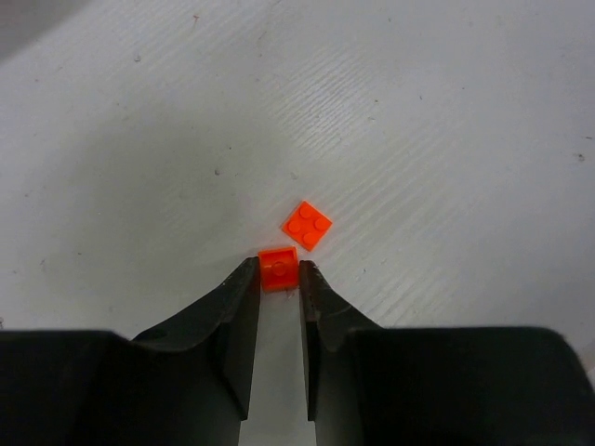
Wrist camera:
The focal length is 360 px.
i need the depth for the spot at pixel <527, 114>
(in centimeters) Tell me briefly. Its depth is about 17.0 cm.
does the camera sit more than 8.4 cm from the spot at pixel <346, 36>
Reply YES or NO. YES
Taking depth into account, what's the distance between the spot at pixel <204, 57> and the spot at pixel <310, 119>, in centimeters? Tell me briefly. About 5.6 cm.
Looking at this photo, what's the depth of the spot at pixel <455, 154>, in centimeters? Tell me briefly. I'd say 16.6 cm.
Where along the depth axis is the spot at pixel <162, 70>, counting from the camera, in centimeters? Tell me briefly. It's about 16.3 cm away.
